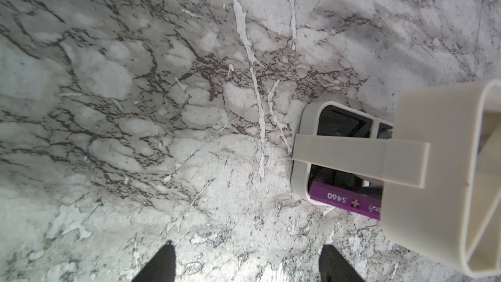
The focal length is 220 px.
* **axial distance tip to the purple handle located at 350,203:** 5.2 cm
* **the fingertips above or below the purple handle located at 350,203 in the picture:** Below
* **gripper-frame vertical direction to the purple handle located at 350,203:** Down
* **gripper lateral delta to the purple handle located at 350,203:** Right 7.4 cm
